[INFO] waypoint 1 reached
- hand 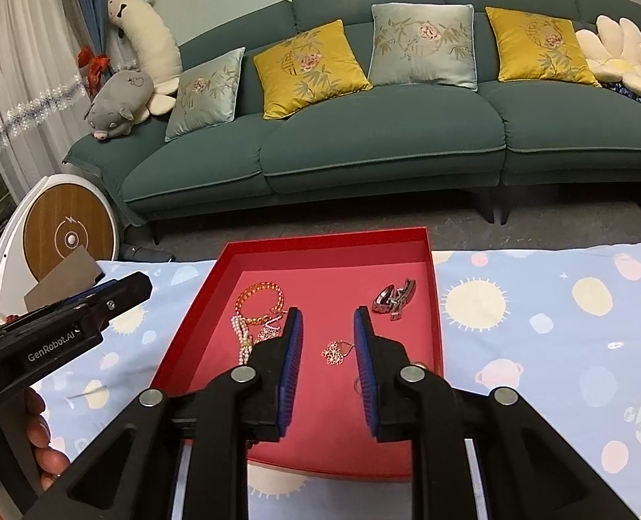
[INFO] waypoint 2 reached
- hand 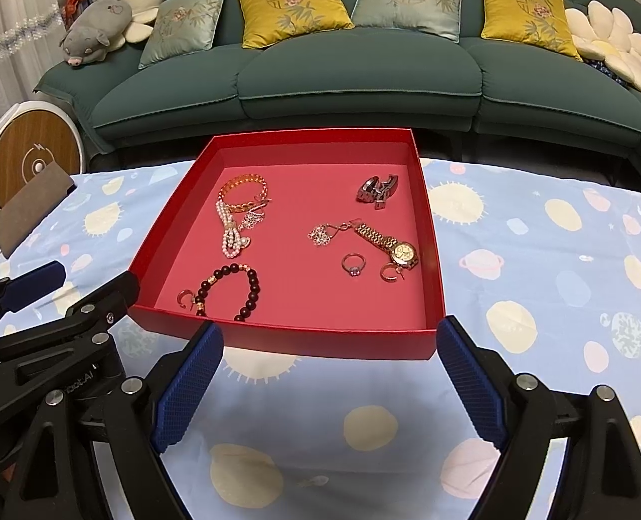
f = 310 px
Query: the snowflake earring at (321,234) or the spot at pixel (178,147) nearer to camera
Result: The snowflake earring at (321,234).
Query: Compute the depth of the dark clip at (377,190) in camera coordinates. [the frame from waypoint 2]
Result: About 30.2 cm.
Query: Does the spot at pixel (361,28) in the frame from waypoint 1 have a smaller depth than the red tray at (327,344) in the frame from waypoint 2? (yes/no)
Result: No.
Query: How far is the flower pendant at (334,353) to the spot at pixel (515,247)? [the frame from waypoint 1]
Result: About 77.7 cm.
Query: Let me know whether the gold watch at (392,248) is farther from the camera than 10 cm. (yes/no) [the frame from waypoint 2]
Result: Yes.
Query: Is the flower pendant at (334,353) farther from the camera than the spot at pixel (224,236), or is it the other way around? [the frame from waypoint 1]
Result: The spot at pixel (224,236).
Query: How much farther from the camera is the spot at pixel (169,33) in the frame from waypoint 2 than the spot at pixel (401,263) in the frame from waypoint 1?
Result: 59.8 cm.
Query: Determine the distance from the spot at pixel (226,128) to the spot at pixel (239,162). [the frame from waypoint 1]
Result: About 27.8 cm.
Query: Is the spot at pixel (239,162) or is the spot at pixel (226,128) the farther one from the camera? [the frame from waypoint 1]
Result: The spot at pixel (226,128).
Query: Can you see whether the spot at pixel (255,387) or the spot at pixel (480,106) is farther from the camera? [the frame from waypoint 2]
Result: The spot at pixel (480,106).
